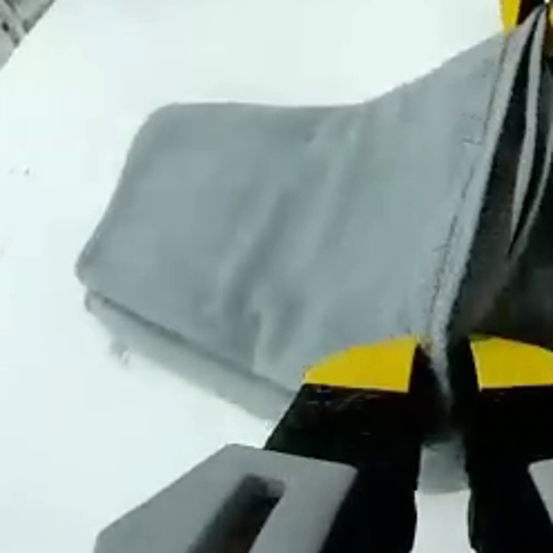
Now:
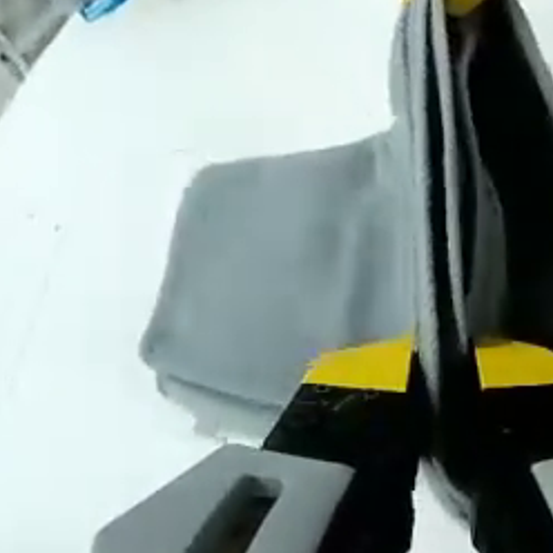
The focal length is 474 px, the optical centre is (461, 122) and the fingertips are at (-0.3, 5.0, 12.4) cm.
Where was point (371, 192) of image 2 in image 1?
[317, 151]
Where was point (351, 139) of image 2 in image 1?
[317, 102]
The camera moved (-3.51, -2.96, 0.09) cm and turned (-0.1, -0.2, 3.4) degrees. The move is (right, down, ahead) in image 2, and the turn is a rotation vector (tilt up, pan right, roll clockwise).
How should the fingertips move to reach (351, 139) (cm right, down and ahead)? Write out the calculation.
Same point in image 1: (317, 102)
Lens distortion: too large to triangulate
Estimated depth: about 34.7 cm
Right of the camera: about -8.3 cm
Down from the camera: about 1.2 cm
Offset = (right, down, depth) - fingertips = (-8.3, 1.2, 34.7) - (-0.3, 5.0, 12.4) = (-8.0, -3.8, 22.3) cm
Between the fingers? no
